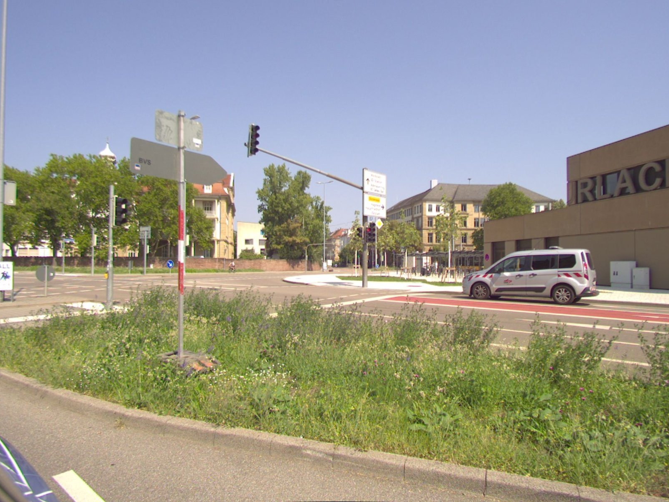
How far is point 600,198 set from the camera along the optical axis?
74.7ft

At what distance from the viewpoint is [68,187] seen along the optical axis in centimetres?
6800

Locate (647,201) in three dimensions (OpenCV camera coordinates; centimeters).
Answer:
(1518, -234, 1999)

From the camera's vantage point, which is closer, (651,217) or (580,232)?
(651,217)

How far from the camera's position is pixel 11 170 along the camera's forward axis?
66.5m

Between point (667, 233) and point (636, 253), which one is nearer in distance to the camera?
point (667, 233)

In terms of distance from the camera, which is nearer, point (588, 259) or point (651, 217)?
point (588, 259)

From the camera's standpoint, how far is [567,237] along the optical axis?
2498 cm

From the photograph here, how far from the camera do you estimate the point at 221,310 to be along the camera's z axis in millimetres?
7062

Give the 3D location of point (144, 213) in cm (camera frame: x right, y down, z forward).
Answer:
(-2989, -574, 6600)

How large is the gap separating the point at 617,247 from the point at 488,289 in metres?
11.8

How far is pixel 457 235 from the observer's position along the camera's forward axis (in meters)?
24.9

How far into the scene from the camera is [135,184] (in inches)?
2859

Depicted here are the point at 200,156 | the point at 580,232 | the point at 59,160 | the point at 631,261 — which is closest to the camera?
the point at 200,156

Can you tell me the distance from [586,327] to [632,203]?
623 inches

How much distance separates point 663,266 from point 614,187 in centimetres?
762

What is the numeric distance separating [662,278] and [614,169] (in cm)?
607

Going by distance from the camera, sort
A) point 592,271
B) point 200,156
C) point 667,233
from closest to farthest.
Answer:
point 200,156 < point 592,271 < point 667,233

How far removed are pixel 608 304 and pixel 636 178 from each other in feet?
37.0

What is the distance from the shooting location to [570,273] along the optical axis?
13138 mm

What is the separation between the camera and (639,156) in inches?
805

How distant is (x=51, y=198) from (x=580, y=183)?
60.3 meters

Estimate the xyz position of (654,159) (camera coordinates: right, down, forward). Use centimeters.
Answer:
(1528, -423, 1965)
